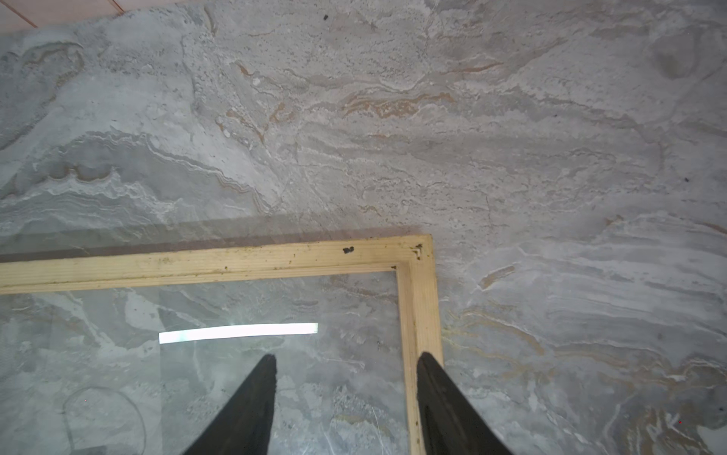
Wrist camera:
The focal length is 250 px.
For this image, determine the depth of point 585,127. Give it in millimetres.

The depth is 165 mm.

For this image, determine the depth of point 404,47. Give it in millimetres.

The depth is 179 mm.

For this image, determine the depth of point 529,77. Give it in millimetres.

The depth is 171 mm.

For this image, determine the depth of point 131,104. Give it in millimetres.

The depth is 190 mm.

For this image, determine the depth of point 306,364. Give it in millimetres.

The depth is 163 mm.

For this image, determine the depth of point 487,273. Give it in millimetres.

The depth is 160 mm.

